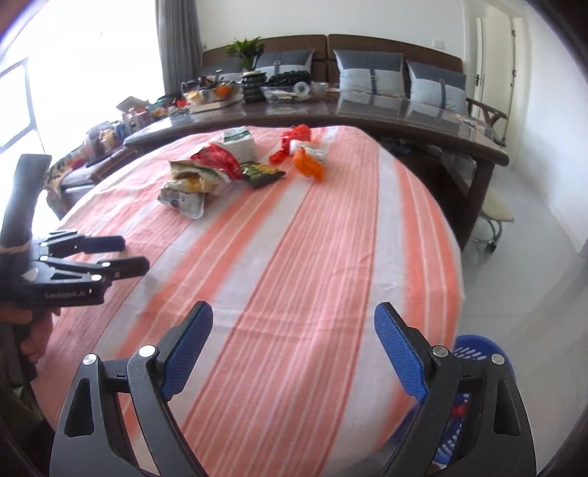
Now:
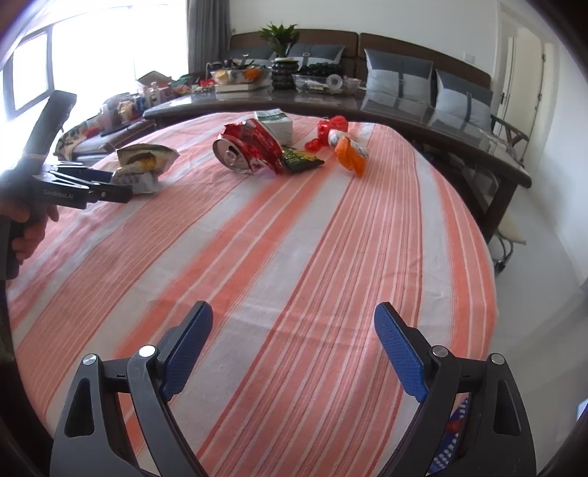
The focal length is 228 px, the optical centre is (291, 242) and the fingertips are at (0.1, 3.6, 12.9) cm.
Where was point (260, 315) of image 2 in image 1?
[223, 317]
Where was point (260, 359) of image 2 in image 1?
[224, 352]
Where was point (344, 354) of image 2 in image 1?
[295, 345]
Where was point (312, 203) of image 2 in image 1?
[272, 214]
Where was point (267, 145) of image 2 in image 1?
[227, 167]
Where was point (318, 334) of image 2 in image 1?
[272, 329]
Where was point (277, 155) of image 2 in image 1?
[238, 173]
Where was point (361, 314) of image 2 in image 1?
[311, 309]
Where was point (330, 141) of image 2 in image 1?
[291, 151]
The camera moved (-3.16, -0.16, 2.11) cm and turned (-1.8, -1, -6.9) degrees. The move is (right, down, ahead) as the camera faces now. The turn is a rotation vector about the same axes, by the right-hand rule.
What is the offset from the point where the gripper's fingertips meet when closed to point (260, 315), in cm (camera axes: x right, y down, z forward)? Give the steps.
In image 1: (223, 317)
Lens distortion: too large to triangulate
Depth by eye ~ 12.9 cm
Right of the camera ~ -1.9 cm
Down from the camera ~ 4.3 cm
From the fingertips = (right, down, depth) - fingertips = (-1.9, 4.3, 12.9) - (0.1, 3.6, 12.9) = (-2.0, 0.7, 0.0) cm
Between the fingers? yes
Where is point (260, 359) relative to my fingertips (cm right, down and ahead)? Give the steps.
In image 1: (224, 352)
Lens distortion: too large to triangulate
Depth by eye ~ 11.0 cm
Right of the camera ~ -1.7 cm
Down from the camera ~ 6.3 cm
From the fingertips = (right, down, depth) - fingertips = (-1.7, 6.3, 11.0) - (0.1, 3.6, 12.9) = (-1.8, 2.7, -1.9) cm
Between the fingers? no
